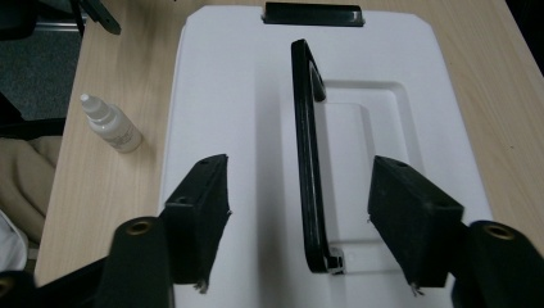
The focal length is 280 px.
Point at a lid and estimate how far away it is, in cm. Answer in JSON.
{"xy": [230, 102], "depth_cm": 16.4}
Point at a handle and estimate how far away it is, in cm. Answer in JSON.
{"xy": [305, 154], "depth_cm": 12.0}
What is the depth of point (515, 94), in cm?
36.4
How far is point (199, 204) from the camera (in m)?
0.069
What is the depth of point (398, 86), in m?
0.180
